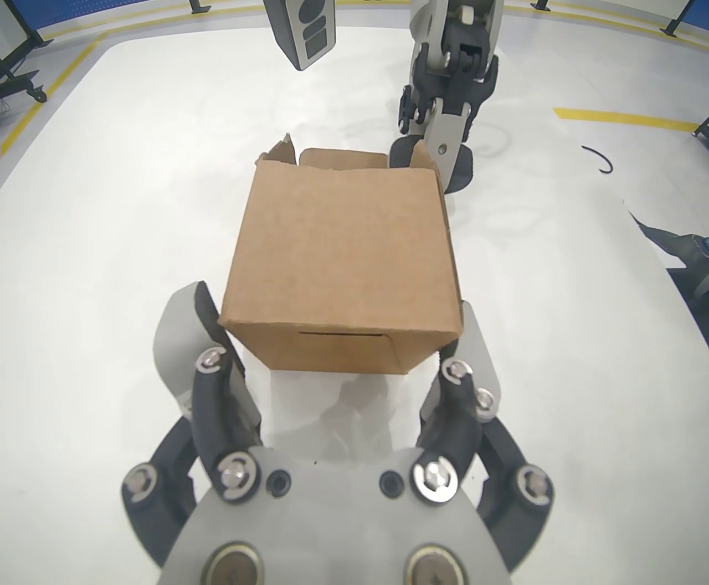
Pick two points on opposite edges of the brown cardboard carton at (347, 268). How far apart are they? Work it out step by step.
Physical span ≈ 8.2 cm
Edges: (232, 263), (456, 273)
Span in the image = √((456 − 232)² + (273 − 263)²) = 224 px
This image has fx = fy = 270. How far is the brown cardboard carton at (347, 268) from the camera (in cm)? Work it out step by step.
Depth = focal length × physical span ÷ span in the image = 270 × 8.2 ÷ 224 = 9.9 cm
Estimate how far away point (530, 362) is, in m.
0.160
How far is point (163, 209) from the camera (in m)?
0.210
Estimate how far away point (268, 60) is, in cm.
32.5
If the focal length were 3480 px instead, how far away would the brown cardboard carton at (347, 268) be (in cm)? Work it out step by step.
Depth = focal length × physical span ÷ span in the image = 3480 × 8.2 ÷ 224 = 127.4 cm
